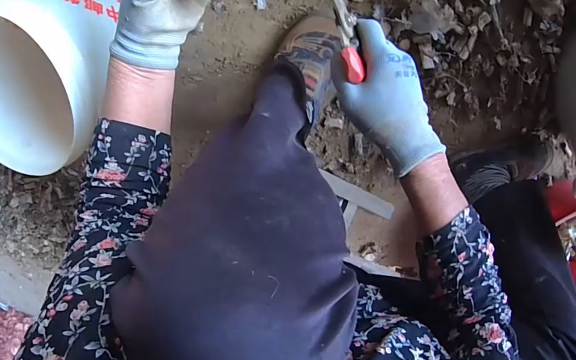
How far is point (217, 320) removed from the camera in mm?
131

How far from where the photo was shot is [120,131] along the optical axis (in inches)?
11.89

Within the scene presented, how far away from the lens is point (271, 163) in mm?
228

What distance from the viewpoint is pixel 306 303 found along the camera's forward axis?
0.493ft

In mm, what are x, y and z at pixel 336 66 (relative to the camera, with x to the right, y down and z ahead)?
(49, -104, 329)

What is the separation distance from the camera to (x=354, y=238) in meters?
0.758

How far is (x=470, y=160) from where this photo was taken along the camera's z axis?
58.2cm

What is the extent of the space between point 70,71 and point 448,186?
40.0 cm

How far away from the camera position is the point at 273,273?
148 mm

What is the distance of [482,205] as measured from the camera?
0.556 metres

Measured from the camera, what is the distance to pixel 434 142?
325 millimetres

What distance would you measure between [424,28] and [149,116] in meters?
0.390

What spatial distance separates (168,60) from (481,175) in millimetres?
504

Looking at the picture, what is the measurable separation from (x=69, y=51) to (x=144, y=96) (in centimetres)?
12.0

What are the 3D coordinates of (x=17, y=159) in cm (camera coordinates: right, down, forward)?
(-38.9, -2.6, 42.3)

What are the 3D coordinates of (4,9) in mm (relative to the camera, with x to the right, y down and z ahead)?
(-297, -191, 275)
